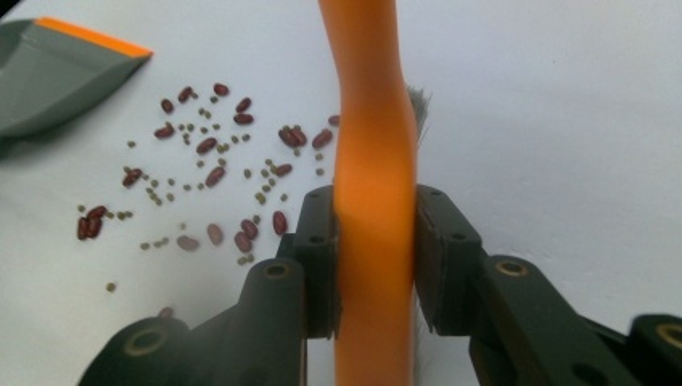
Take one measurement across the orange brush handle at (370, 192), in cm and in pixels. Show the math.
Real span ≈ 2.0 cm
Endpoints: (335, 194), (413, 190)
Apparent span = √((413 − 335)² + (194 − 190)²) = 78 px
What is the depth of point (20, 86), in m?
0.34
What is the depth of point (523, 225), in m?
0.20
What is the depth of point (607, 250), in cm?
18.4
